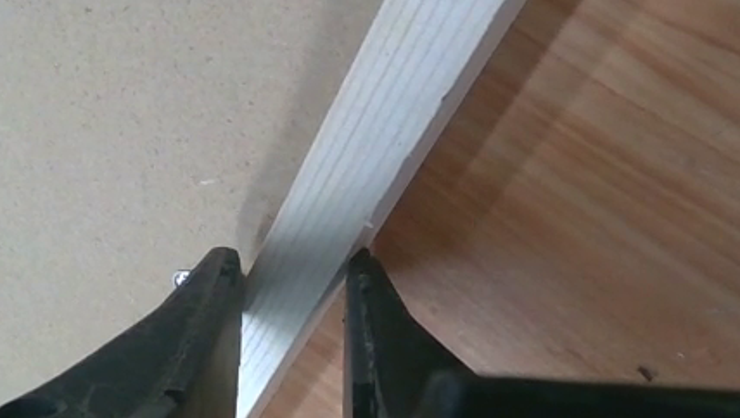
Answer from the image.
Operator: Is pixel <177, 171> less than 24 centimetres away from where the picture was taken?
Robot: yes
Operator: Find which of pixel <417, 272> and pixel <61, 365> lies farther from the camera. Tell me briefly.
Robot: Pixel <61, 365> is the more distant one.
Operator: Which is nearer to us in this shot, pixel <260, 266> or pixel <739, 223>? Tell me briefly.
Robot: The closer one is pixel <739, 223>.
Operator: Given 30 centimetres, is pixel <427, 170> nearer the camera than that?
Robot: yes
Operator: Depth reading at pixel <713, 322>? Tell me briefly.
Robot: Close to 12.8 centimetres.
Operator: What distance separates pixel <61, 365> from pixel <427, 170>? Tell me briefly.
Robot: roughly 14.4 centimetres
